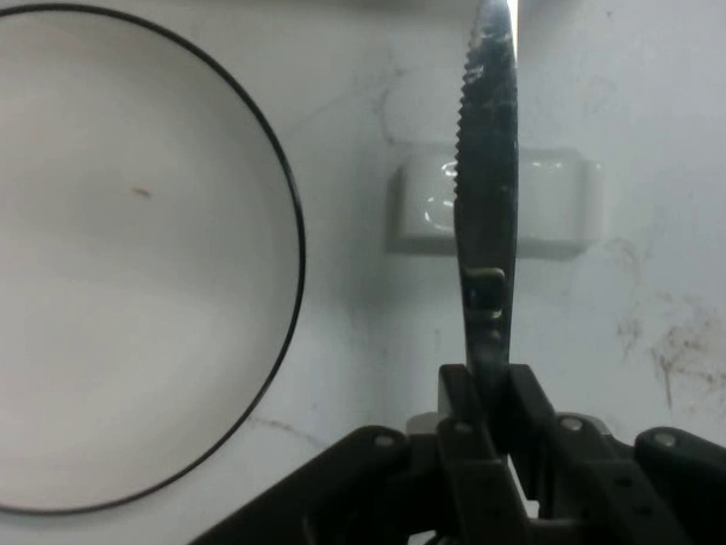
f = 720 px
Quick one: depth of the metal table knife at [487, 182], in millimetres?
Around 169 mm

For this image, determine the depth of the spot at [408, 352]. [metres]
Around 0.268 m

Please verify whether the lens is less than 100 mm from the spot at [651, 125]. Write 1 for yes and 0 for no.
0

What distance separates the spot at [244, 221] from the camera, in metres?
Around 0.271 m

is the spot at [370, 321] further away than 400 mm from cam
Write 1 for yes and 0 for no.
0

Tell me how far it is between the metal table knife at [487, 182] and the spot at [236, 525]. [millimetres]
Around 98 mm

